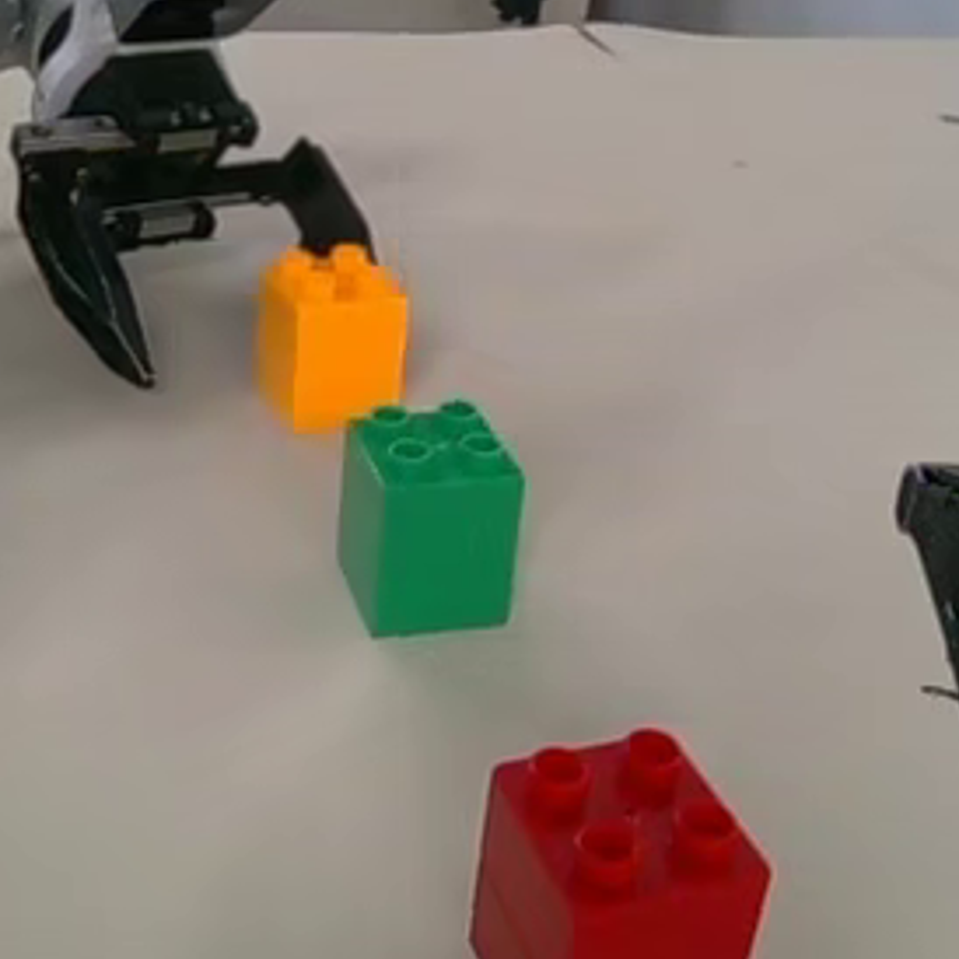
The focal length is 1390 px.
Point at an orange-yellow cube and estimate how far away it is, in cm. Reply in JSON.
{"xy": [334, 316], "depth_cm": 36.1}
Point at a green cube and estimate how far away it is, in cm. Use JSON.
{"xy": [435, 484], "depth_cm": 28.2}
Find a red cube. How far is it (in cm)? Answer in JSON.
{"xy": [621, 880], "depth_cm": 18.8}
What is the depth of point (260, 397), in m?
0.39
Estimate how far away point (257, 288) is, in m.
0.46
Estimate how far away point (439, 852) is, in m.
0.24
